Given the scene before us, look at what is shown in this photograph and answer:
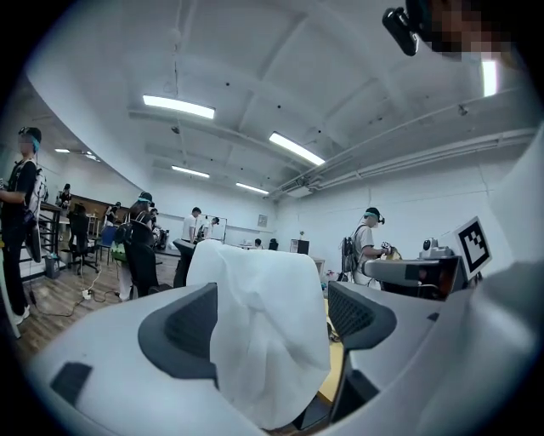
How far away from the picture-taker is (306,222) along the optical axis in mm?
4767

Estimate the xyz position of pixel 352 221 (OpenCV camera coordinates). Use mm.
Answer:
(2157, 87, 3201)

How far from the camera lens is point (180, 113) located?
2.21 m

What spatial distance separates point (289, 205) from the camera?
5909 mm

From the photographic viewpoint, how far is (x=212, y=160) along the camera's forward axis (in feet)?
14.00

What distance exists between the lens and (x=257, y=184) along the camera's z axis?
530.2 centimetres

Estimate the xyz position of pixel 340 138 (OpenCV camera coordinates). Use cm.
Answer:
(168.1, -202.2, 271.4)

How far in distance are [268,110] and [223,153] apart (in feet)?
7.15

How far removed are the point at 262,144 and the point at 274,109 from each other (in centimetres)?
101.1

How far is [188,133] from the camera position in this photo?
2913 millimetres

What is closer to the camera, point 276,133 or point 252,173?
point 276,133

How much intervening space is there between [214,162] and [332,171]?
421.1 centimetres

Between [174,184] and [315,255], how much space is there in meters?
6.21

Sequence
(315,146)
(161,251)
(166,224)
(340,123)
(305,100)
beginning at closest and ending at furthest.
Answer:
1. (161,251)
2. (305,100)
3. (340,123)
4. (315,146)
5. (166,224)

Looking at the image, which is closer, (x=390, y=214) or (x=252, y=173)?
(x=390, y=214)

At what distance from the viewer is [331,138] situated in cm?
274.1

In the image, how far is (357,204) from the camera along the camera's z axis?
314.6 cm
